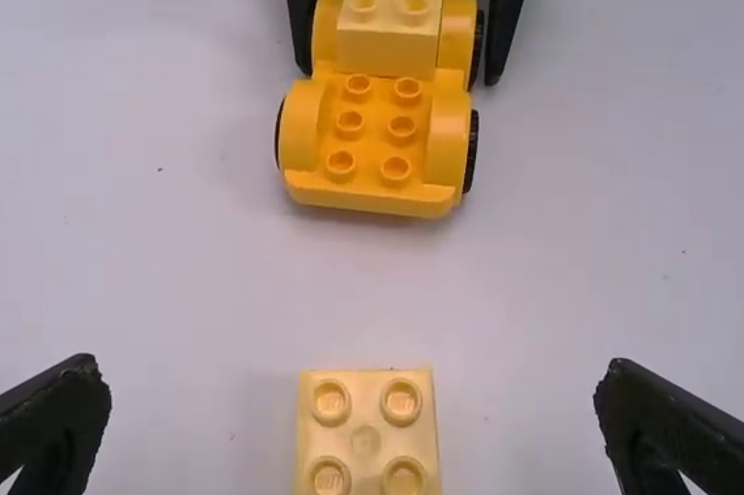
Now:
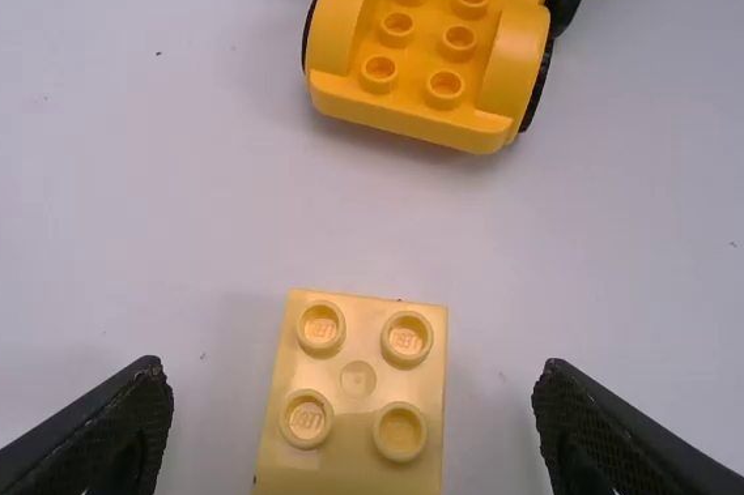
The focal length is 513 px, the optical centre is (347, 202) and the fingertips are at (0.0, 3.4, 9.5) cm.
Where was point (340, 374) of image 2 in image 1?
[351, 439]
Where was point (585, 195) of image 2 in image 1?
[531, 238]
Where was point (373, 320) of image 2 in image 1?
[372, 389]
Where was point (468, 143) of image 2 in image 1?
[422, 211]
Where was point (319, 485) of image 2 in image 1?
out of view
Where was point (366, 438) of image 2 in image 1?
[378, 490]
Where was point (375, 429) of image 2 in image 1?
[385, 481]
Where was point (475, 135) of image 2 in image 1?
[426, 204]
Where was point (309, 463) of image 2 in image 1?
out of view
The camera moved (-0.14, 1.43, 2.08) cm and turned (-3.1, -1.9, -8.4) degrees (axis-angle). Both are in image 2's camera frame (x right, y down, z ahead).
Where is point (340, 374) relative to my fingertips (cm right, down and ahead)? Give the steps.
Same point in image 1: (351, 439)
Lens distortion: small, but the point shifts too little to triangulate reliably
Estimated depth ≈ 9.2 cm
Right of the camera = (x - centre x) × depth / focal length = (340 - 347) × 9.2 / 513 = -0.1 cm
Down from the camera = (y - centre y) × depth / focal length = (374 - 202) × 9.2 / 513 = 3.1 cm
From the fingertips = (right, down, depth) - fingertips = (-0.1, 3.1, 9.2) - (0.0, 3.4, 9.5) = (-0.1, -0.3, -0.3) cm
Is that point where the fingertips would close? yes
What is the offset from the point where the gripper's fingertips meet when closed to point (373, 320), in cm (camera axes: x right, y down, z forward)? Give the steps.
Same point in image 1: (372, 389)
Lens distortion: small
Corrected for the turn = (372, 389) rotated by (3.1, 1.9, 8.4) degrees = (363, 361)
Disparity in y = 361 - 320 = 41 px
Pixels from centre = 361 - 202 = 159 px
Depth = (focal length × move down - pixels from centre × move ahead) / disparity = (513 × 1.43 - 159 × 2.08) / 41 = (733.59 - 330.72) / 41 = 402.87 / 41 = 9.8 cm
Right of the camera = (x - centre x) × depth / focal length = (373 - 347) × 9.8 / 513 = 0.5 cm
Down from the camera = (y - centre y) × depth / focal length = (320 - 202) × 9.8 / 513 = 2.3 cm
From the fingertips = (right, down, depth) - fingertips = (0.5, 2.3, 9.8) - (0.0, 3.4, 9.5) = (0.5, -1.1, 0.3) cm
Is that point where the fingertips would close? maybe
